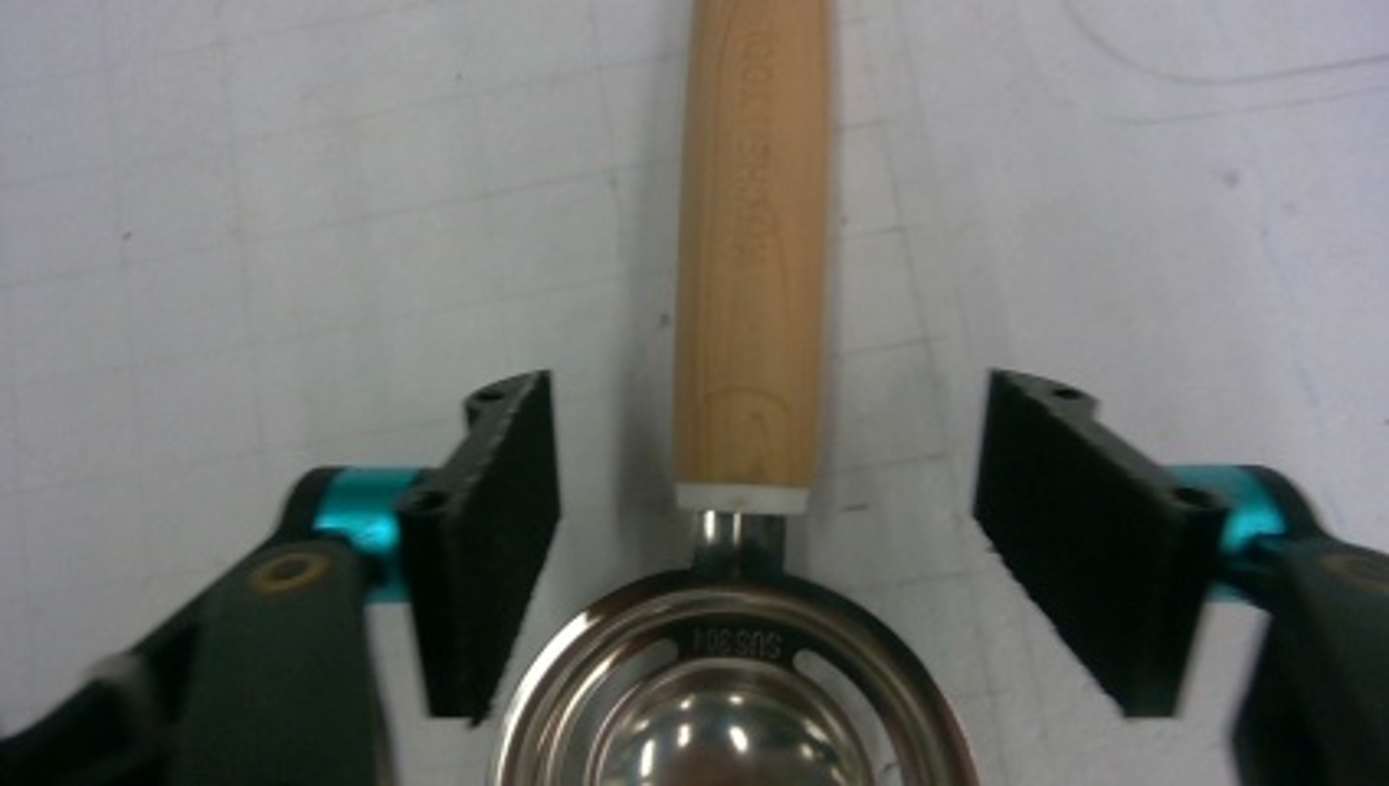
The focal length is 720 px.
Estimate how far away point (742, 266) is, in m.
0.102
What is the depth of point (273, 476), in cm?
12.7
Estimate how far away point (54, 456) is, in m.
0.131
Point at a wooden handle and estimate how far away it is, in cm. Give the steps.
Pixel: (755, 207)
Opposite edges: (683, 253), (824, 258)
Size in the image = sqrt((824 - 683)**2 + (258 - 253)**2) = 141 px
Real size ~ 2.1 cm
Depth = focal length * real size / size in the image = 720 * 2.1 / 141 = 10.7 cm
